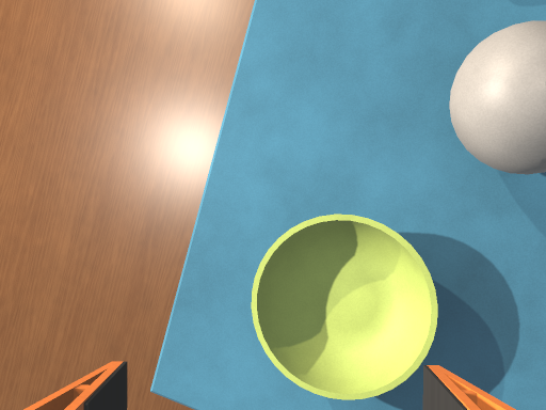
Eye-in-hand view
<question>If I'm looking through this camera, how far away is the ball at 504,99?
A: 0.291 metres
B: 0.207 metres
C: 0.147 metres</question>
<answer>B</answer>
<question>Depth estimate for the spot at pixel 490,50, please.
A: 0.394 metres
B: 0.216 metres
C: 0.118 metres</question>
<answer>B</answer>
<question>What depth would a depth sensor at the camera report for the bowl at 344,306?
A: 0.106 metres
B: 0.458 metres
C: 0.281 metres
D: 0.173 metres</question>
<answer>C</answer>
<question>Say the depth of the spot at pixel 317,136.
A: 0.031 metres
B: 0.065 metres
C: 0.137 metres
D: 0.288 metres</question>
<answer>D</answer>
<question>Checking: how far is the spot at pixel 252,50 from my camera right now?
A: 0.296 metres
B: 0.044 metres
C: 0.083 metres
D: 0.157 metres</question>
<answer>A</answer>
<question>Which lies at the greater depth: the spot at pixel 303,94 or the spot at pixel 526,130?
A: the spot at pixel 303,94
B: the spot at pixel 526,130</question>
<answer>A</answer>
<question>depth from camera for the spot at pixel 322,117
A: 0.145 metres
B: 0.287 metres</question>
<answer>B</answer>
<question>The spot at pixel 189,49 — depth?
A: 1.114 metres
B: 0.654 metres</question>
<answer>A</answer>
